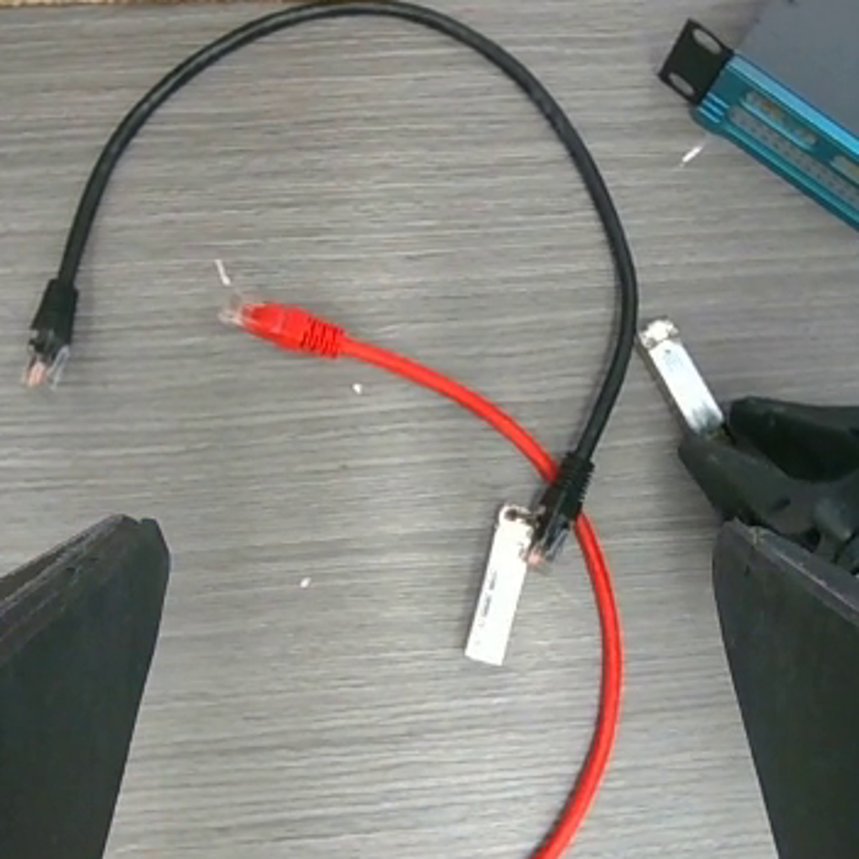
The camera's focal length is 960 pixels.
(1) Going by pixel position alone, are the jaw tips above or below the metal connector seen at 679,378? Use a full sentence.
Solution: In the shot, the jaw tips are below the metal connector seen at 679,378.
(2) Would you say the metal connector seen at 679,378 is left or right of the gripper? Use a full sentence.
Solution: For alignment with the metal connector seen at 679,378, the direction of travel is right.
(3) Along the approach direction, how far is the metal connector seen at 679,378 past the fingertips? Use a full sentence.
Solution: Only counting the approach direction, the metal connector seen at 679,378 is forward of the fingertip plane by 15.7 cm.
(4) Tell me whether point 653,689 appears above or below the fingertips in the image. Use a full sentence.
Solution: In the image, point 653,689 is below the fingertips.
